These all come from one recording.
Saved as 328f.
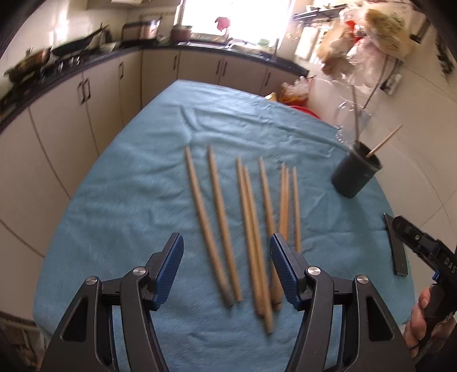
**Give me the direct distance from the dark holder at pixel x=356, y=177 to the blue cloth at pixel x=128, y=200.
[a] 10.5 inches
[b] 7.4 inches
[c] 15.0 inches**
[c] 15.0 inches

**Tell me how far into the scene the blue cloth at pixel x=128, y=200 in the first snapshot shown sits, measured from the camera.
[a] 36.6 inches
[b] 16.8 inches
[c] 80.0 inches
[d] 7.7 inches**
[d] 7.7 inches

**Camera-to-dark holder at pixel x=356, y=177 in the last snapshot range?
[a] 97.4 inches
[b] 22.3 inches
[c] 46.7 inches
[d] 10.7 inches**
[d] 10.7 inches

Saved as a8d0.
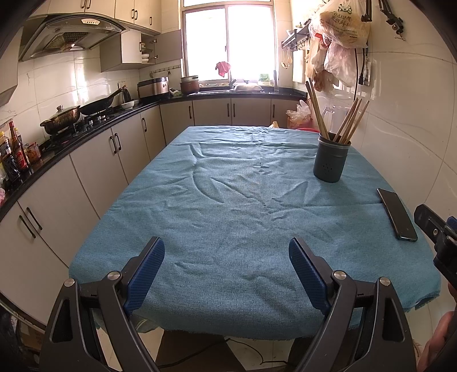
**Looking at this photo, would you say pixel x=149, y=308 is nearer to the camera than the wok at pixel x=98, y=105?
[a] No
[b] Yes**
[b] Yes

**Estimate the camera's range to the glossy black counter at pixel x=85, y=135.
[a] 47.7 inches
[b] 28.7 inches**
[b] 28.7 inches

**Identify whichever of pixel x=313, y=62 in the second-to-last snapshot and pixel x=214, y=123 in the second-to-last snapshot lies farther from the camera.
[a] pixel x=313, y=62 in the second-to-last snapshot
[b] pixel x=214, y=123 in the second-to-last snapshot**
[a] pixel x=313, y=62 in the second-to-last snapshot

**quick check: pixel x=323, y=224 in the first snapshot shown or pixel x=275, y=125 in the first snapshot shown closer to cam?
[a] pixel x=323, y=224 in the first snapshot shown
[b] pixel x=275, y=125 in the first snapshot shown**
[a] pixel x=323, y=224 in the first snapshot shown

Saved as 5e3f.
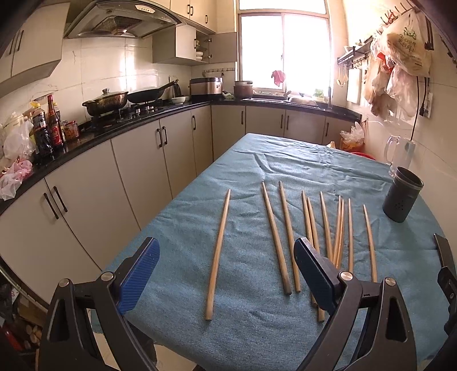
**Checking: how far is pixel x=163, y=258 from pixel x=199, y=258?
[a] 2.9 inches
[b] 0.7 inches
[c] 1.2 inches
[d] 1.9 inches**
[d] 1.9 inches

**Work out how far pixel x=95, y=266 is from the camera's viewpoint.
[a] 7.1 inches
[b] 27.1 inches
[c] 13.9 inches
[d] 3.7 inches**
[b] 27.1 inches

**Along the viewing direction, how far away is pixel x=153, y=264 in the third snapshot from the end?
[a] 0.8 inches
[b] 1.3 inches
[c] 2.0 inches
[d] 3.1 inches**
[d] 3.1 inches

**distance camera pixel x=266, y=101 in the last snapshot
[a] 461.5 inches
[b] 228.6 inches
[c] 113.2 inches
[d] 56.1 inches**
[d] 56.1 inches

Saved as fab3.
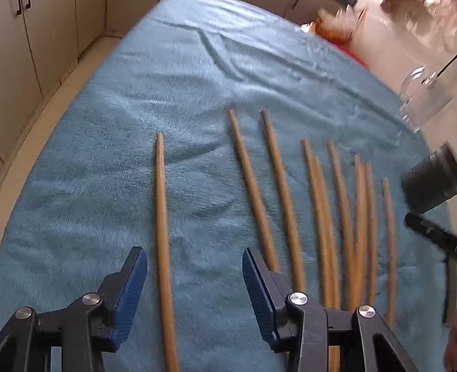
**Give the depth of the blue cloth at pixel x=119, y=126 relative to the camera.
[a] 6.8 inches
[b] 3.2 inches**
[a] 6.8 inches

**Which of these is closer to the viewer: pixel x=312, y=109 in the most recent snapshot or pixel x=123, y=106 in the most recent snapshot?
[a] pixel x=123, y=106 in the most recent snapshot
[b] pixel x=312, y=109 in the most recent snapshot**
[a] pixel x=123, y=106 in the most recent snapshot

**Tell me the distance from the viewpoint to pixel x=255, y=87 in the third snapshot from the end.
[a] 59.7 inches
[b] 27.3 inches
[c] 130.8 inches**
[a] 59.7 inches

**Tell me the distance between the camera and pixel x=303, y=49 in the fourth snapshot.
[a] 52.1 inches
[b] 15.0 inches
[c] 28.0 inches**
[b] 15.0 inches

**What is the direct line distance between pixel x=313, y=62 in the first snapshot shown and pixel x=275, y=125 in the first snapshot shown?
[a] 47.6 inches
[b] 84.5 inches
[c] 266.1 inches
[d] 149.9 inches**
[a] 47.6 inches

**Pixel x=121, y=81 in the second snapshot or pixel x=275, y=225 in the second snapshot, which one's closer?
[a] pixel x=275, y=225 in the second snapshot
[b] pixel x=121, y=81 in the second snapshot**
[a] pixel x=275, y=225 in the second snapshot

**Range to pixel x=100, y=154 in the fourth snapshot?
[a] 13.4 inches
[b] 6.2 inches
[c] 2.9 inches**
[b] 6.2 inches

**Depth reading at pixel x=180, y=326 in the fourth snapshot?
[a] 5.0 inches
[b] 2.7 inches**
[a] 5.0 inches

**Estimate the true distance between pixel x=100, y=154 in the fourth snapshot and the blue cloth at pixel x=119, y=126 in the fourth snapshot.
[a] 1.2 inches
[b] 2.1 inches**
[a] 1.2 inches

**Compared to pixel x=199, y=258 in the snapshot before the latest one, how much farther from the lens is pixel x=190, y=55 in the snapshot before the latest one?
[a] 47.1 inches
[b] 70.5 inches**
[a] 47.1 inches

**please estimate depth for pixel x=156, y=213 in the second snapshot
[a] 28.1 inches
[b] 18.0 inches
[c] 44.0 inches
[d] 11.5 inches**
[d] 11.5 inches

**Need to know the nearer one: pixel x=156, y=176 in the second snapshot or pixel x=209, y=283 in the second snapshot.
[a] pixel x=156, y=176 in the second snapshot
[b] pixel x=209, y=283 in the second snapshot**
[b] pixel x=209, y=283 in the second snapshot

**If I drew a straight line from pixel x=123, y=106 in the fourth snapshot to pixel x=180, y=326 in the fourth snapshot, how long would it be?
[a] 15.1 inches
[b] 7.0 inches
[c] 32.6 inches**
[b] 7.0 inches

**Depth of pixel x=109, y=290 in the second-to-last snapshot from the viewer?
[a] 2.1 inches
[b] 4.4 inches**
[a] 2.1 inches

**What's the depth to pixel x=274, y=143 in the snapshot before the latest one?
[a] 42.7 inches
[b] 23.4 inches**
[b] 23.4 inches

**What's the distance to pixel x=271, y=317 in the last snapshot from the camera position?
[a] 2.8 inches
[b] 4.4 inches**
[a] 2.8 inches

